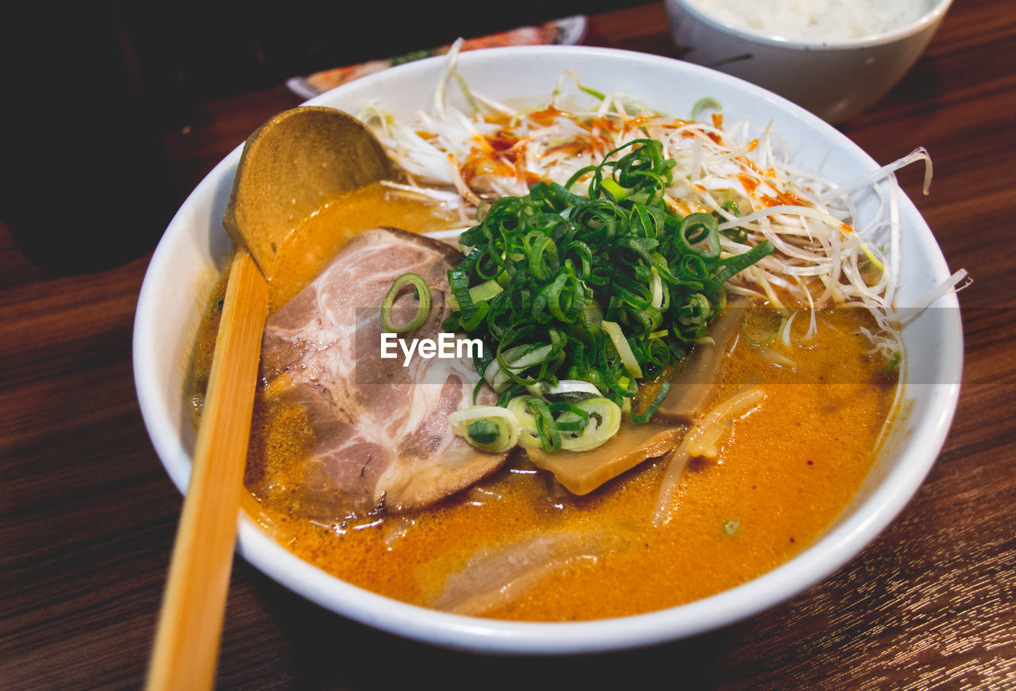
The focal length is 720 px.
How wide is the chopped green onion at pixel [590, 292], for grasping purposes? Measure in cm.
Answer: 8.9 cm
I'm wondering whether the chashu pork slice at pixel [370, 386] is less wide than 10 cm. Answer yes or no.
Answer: yes
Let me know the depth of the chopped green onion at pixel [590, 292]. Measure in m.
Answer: 0.186 m
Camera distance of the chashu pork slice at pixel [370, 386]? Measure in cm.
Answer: 19.3 cm
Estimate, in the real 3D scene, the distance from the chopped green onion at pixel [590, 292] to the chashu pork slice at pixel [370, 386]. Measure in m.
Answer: 0.063 m
